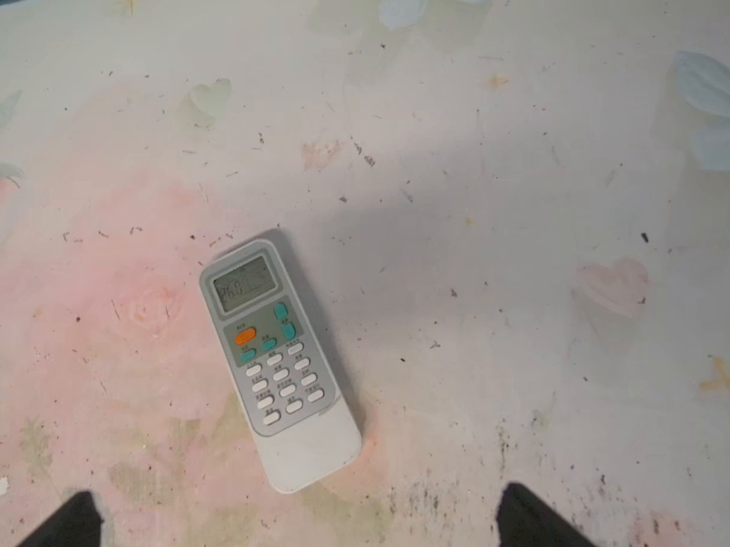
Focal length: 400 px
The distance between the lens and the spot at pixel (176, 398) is 23.7 cm.
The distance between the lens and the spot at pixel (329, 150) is 28.9 cm.
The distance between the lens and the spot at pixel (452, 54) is 31.3 cm.
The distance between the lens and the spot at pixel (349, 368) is 24.5 cm.
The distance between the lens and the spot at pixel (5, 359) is 24.1 cm.
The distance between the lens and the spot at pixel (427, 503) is 22.6 cm.
